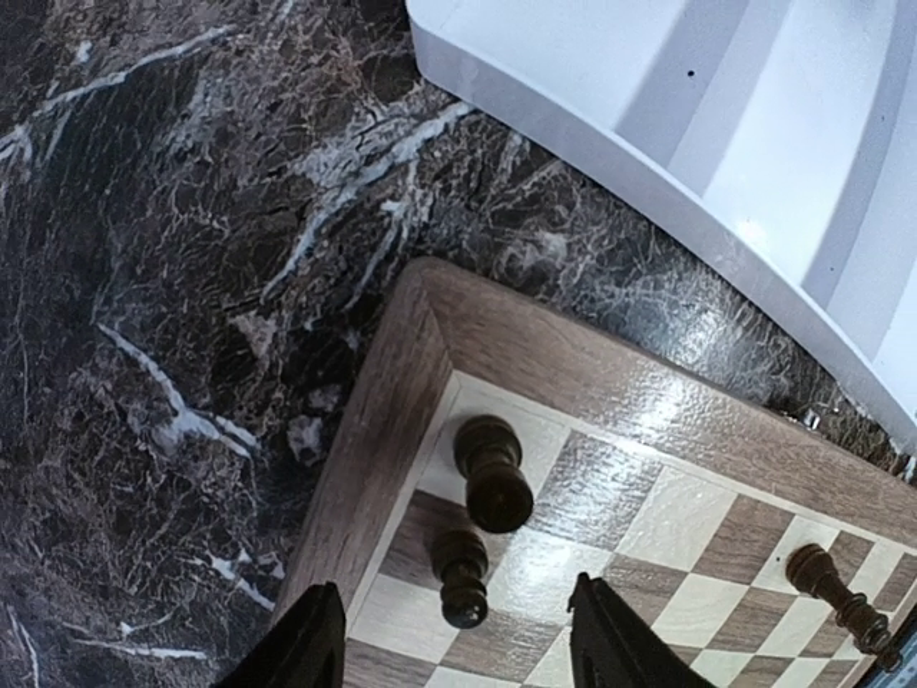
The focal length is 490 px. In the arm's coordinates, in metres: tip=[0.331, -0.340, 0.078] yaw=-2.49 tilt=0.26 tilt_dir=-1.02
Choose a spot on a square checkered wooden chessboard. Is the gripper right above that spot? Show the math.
Square checkered wooden chessboard: pixel (689, 543)
Going straight down, the gripper lands at: (454, 535)
Offset right in the picture: about 0.072 m
Offset up in the picture: about -0.014 m
Picture right, in the arm's axes = (cos(yaw), sin(yaw)) = (cos(-2.49), sin(-2.49)) = (-0.795, -0.606)
Picture up, in the arm's axes = (-sin(yaw), cos(yaw)) = (0.606, -0.795)
Move = offset right * picture right + offset up * picture up = 0.072 * (-0.795, -0.606) + (-0.014) * (0.606, -0.795) = (-0.066, -0.033) m
Target = tip + move = (0.331, -0.340) + (-0.066, -0.033) = (0.265, -0.373) m
Length of the move = sqrt((-0.066)^2 + (-0.033)^2) = 0.074 m
Lined up (within 0.02 m)? 0.074 >= 0.02, so no
